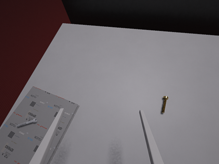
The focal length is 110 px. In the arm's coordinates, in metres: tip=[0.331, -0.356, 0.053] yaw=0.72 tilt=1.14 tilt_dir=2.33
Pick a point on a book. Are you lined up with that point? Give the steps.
Book: at (33, 133)
Going straight down, the gripper lands at: (109, 122)
Gap right in the image ≈ -0.165 m
Gap up in the image ≈ -0.028 m
Image right, in the arm's axes = (cos(yaw), sin(yaw)) = (cos(0.72), sin(0.72)) = (0.752, 0.659)
Image up, in the arm's axes = (-sin(yaw), cos(yaw)) = (-0.659, 0.752)
Move = gap right · image right + gap up · image up = -0.165 · (0.752, 0.659) + (-0.028) · (-0.659, 0.752) = (-0.106, -0.130) m
Target = tip + move = (0.331, -0.356) + (-0.106, -0.130) = (0.225, -0.486) m
Distance to move = √((-0.106)² + (-0.130)²) = 0.168 m
Lined up (within 0.02 m)? 0.168 ≥ 0.02, so no
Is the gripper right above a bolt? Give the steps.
Bolt: at (164, 103)
Going straight down, the gripper lands at: (109, 122)
Gap right in the image ≈ 0.129 m
Gap up in the image ≈ 0.041 m
Image right, in the arm's axes = (cos(yaw), sin(yaw)) = (cos(0.72), sin(0.72)) = (0.752, 0.659)
Image up, in the arm's axes = (-sin(yaw), cos(yaw)) = (-0.659, 0.752)
Move = gap right · image right + gap up · image up = 0.129 · (0.752, 0.659) + 0.041 · (-0.659, 0.752) = (0.070, 0.116) m
Target = tip + move = (0.331, -0.356) + (0.070, 0.116) = (0.401, -0.240) m
Distance to move = √(0.070² + 0.116²) = 0.135 m
Lined up (within 0.02 m)? 0.135 ≥ 0.02, so no
